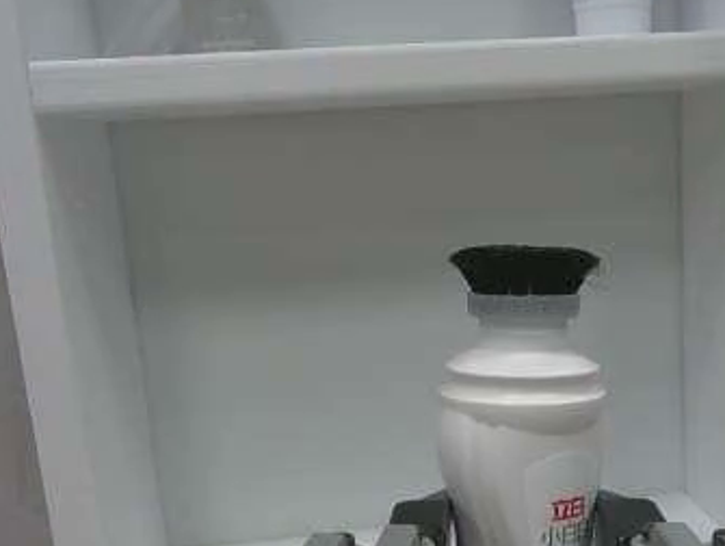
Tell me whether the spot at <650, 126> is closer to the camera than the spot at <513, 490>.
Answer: no
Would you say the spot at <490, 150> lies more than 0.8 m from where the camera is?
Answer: no
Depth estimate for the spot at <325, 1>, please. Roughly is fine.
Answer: approximately 0.39 m
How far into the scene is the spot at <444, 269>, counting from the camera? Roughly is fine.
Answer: approximately 0.41 m
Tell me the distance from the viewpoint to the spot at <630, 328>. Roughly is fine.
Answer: approximately 0.42 m
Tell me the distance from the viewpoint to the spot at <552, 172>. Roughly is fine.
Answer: approximately 0.41 m
